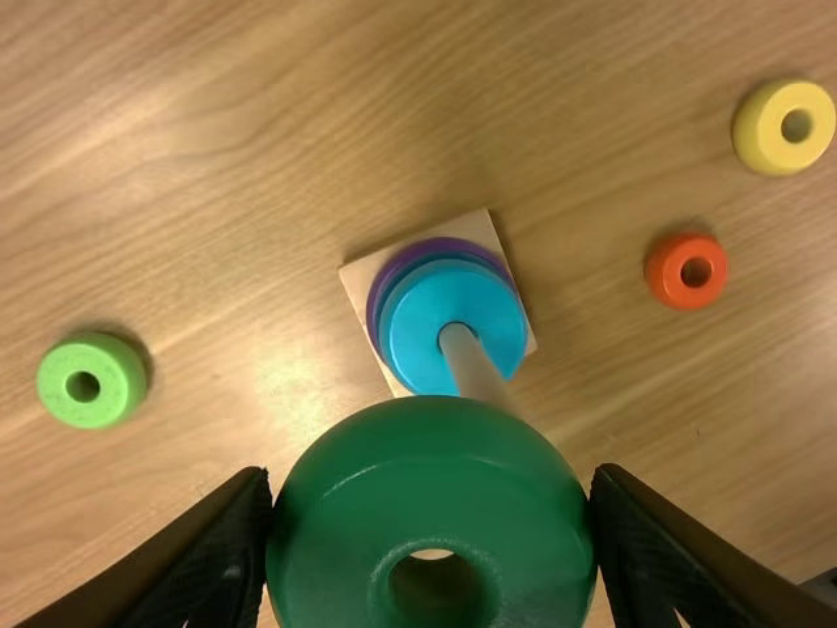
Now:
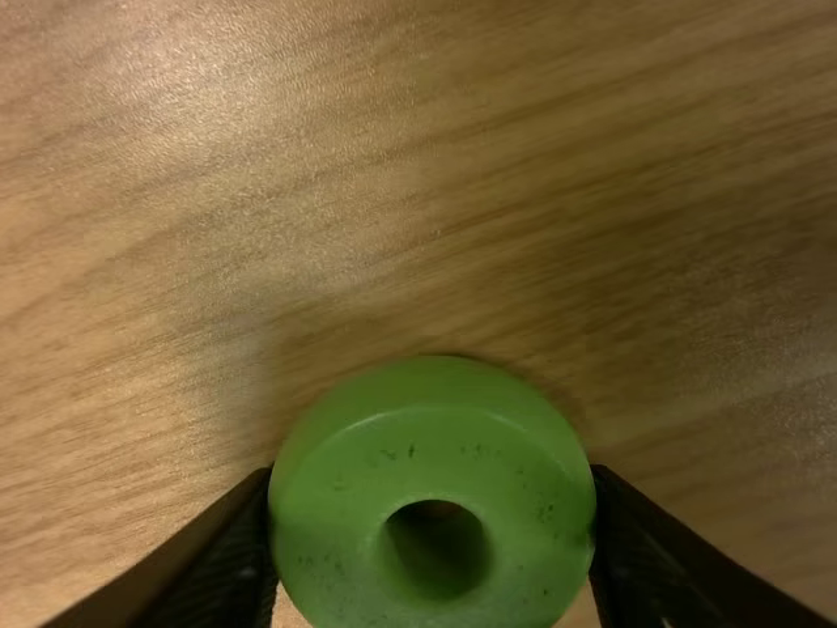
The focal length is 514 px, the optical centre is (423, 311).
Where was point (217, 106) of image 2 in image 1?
out of view
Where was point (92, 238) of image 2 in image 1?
out of view
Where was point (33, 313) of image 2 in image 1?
out of view
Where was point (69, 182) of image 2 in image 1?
out of view
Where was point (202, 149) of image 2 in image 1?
out of view
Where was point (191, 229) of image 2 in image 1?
out of view
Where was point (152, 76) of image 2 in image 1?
out of view
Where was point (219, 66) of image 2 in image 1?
out of view
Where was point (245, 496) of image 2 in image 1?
on the gripper
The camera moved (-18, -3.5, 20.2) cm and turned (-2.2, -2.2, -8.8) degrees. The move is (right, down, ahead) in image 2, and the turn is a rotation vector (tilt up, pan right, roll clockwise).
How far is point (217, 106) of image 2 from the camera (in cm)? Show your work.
Match in image 1: out of view, so can't triangulate
Depth: about 7.8 cm
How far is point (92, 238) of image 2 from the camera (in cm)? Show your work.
Match in image 1: out of view, so can't triangulate
Depth: about 8.3 cm
